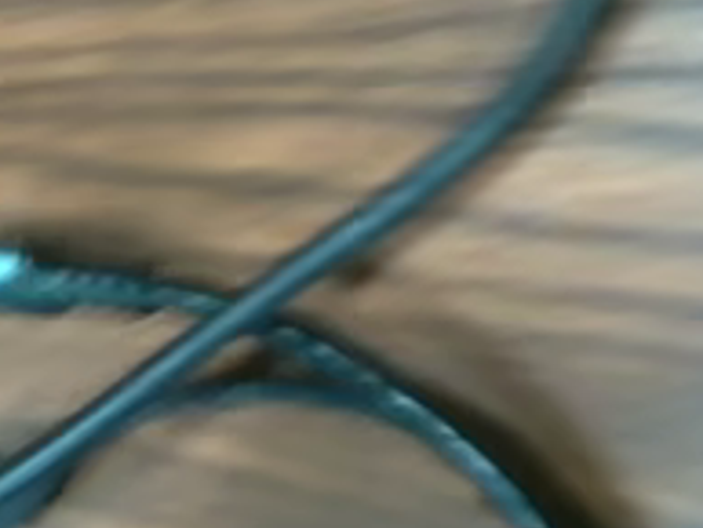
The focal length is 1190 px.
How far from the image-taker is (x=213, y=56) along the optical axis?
0.141m

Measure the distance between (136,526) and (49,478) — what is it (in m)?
0.018

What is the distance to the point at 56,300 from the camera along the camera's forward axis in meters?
0.164

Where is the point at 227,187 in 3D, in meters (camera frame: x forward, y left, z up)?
(0.144, 0.015, 0.009)

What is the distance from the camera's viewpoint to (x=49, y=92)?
0.519ft

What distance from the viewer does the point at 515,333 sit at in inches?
4.95

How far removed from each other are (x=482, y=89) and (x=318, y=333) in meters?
0.036

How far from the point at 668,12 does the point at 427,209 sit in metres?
0.033

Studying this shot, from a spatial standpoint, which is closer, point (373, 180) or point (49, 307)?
point (373, 180)

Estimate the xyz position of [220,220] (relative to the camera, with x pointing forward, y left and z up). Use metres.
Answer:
(0.146, 0.016, 0.005)

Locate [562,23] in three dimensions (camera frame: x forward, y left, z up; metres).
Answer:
(0.115, -0.021, 0.023)

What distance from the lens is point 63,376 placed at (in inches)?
6.64

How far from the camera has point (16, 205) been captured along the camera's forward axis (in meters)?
0.167

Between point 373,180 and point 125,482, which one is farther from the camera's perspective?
point 125,482

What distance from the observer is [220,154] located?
14.3 centimetres

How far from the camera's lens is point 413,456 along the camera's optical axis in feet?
0.449

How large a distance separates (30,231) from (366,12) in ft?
0.212

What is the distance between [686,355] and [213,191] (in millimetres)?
61

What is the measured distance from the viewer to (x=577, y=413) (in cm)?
12.4
